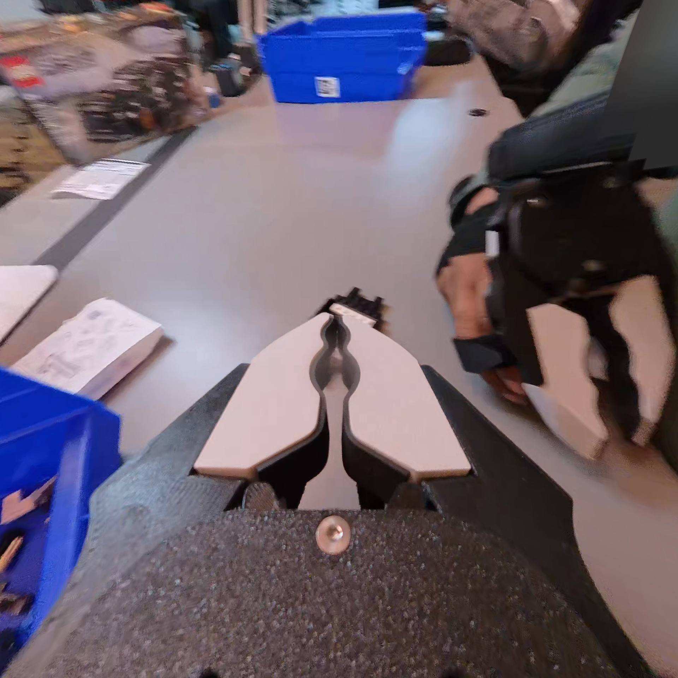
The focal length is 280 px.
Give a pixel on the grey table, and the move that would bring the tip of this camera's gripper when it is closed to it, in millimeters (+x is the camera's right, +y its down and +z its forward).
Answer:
[257, 220], offset (-100, -138, 210)

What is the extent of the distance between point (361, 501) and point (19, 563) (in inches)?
7.84

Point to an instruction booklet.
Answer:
(88, 345)

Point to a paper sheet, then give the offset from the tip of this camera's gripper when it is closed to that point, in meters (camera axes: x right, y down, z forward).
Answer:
[102, 179], offset (-0.361, -0.234, 0.293)

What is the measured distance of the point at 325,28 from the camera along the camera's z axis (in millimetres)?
646

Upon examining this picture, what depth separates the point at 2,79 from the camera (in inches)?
14.59

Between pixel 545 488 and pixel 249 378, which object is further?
pixel 249 378

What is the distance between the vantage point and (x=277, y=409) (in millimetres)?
77

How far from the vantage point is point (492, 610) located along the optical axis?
0.135 feet

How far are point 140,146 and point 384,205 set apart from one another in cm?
47.7

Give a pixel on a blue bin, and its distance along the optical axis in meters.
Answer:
[36, 458], 0.172 meters

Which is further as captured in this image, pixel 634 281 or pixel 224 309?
pixel 224 309

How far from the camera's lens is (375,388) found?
86 millimetres

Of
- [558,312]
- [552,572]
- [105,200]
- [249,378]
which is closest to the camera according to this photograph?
[552,572]

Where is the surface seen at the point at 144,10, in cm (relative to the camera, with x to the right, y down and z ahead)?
(-29.3, -49.4, 42.7)

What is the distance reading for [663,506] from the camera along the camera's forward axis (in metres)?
0.161

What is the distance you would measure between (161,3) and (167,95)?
0.114 m

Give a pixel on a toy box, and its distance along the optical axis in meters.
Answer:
(91,73), 0.418 meters

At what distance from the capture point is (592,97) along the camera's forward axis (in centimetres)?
10.5

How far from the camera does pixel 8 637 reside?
0.140m

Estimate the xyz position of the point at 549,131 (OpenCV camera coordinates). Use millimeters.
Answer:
(90, -89, 122)

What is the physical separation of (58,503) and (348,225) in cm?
32.5
